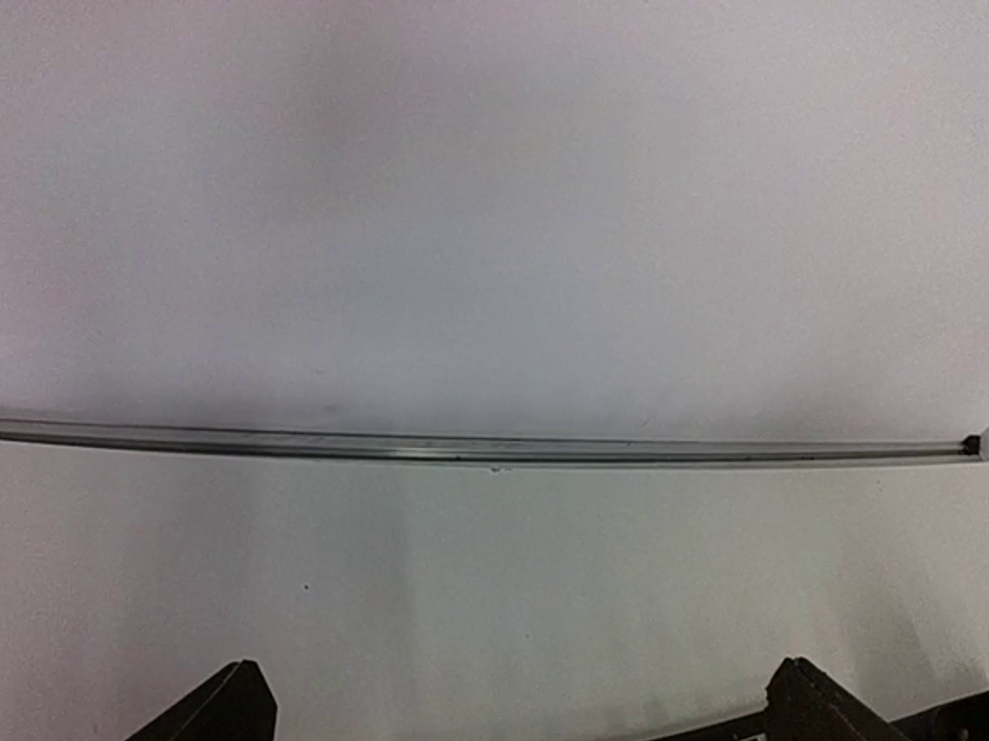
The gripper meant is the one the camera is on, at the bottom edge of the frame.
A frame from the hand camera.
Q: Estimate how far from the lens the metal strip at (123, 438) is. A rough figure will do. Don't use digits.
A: Thirty-three centimetres
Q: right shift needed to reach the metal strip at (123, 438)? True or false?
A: False
